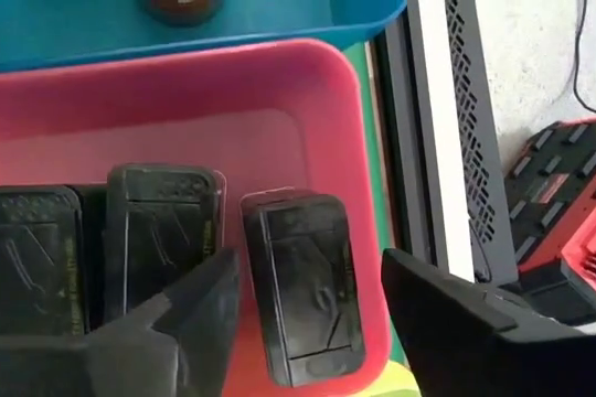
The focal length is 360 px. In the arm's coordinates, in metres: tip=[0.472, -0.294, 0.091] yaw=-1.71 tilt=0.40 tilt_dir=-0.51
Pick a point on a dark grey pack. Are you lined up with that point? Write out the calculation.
Dark grey pack: at (302, 276)
Where the gripper would land: (311, 261)
Gap right in the image ~ -0.002 m
Gap up in the image ~ -0.004 m
Image right, in the arm's axes = (cos(yaw), sin(yaw)) = (cos(-1.71), sin(-1.71)) = (-0.139, -0.990)
Image up, in the arm's axes = (-sin(yaw), cos(yaw)) = (0.990, -0.139)
Move = gap right * image right + gap up * image up = -0.002 * (-0.139, -0.990) + (-0.004) * (0.990, -0.139) = (-0.004, 0.003) m
New position = tip + move = (0.472, -0.294) + (-0.004, 0.003) = (0.468, -0.291) m
Distance to move = sqrt((-0.004)**2 + 0.003**2) = 0.005 m
Lined up (within 0.02 m)? 0.005 < 0.02, so yes
